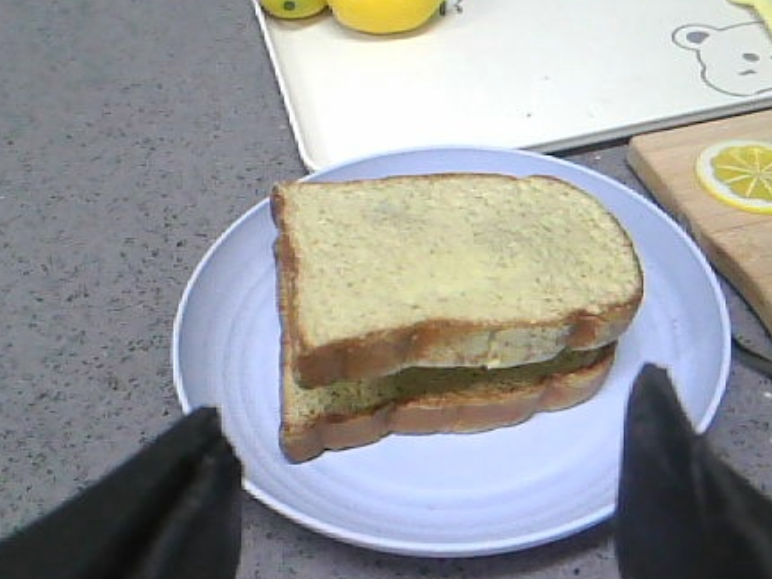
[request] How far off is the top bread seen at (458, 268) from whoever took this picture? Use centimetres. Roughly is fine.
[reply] ~34 centimetres
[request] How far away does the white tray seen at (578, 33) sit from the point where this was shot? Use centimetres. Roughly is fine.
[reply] ~59 centimetres
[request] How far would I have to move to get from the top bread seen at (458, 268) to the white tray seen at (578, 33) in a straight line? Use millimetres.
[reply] ~304 millimetres
